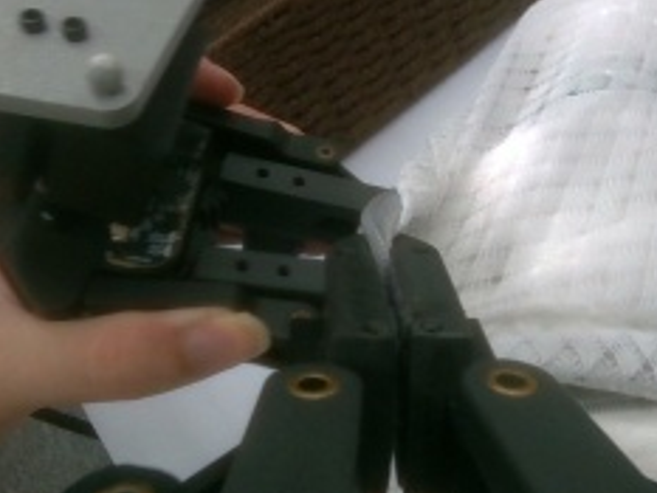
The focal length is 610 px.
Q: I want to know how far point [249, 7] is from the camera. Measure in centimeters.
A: 53.6 cm
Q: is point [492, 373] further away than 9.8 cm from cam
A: no
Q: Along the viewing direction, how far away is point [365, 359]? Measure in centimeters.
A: 7.8 cm
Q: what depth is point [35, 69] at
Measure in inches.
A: 3.7 in
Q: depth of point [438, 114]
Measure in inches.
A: 15.7 in
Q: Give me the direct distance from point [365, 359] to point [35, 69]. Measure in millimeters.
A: 67 mm
